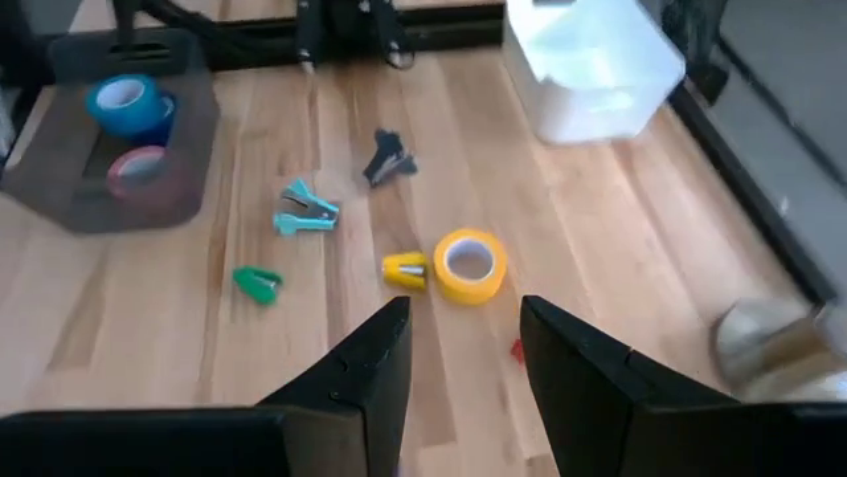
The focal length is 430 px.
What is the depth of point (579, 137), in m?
0.448
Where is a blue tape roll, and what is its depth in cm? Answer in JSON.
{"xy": [125, 104], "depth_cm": 41.4}
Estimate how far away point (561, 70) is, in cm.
48.0
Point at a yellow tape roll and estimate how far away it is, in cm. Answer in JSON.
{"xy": [474, 244], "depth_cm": 36.6}
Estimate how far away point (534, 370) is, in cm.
9.5
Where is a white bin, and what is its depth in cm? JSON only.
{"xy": [596, 65], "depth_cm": 47.4}
